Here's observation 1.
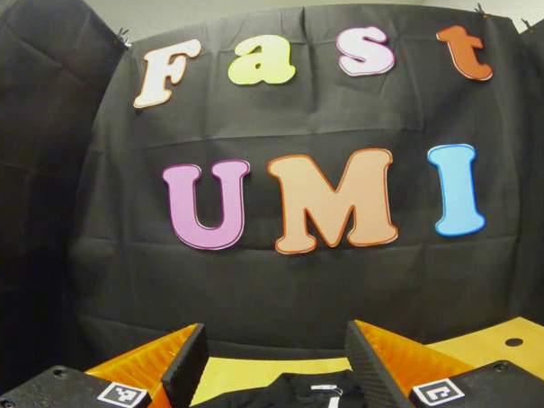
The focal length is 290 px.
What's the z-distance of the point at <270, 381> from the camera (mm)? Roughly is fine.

535

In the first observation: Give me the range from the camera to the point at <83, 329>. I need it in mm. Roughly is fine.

829

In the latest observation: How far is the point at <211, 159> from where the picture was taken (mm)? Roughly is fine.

873

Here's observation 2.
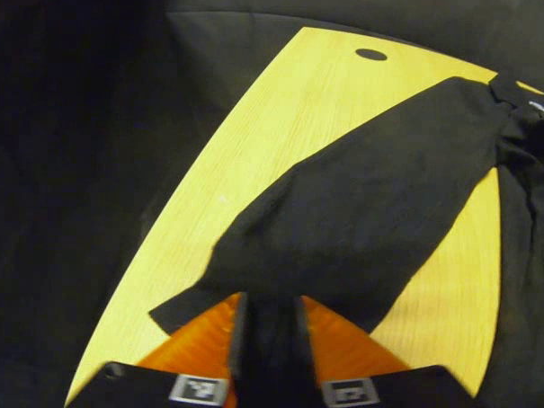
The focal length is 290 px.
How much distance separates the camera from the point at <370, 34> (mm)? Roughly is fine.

583

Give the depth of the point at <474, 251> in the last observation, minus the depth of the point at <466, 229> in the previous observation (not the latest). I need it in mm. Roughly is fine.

-490

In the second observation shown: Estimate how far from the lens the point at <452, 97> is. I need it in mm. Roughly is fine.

284

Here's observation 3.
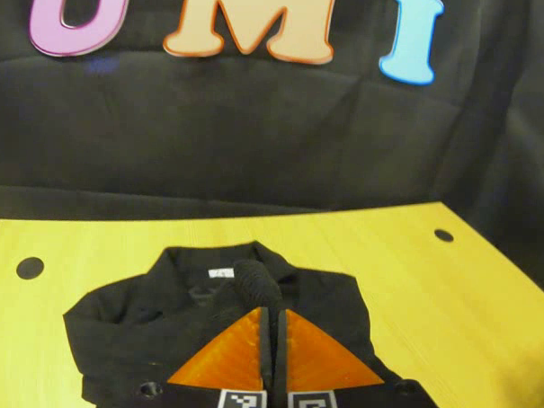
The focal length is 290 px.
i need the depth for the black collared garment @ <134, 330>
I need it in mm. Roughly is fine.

271

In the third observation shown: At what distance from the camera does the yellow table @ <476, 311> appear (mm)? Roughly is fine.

351

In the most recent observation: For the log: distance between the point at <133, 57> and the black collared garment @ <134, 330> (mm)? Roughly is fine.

534

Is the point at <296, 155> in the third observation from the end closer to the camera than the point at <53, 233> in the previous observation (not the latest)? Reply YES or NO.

NO.

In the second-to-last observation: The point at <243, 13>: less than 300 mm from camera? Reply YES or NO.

NO.

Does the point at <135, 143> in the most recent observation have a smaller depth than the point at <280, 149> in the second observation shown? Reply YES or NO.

NO.

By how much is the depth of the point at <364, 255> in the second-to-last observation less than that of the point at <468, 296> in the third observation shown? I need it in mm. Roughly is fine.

225

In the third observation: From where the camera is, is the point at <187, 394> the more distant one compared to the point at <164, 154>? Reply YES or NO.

NO.

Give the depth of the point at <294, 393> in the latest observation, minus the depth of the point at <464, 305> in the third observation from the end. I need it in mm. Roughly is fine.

-564

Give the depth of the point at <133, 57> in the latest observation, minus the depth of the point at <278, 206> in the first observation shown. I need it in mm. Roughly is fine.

-350

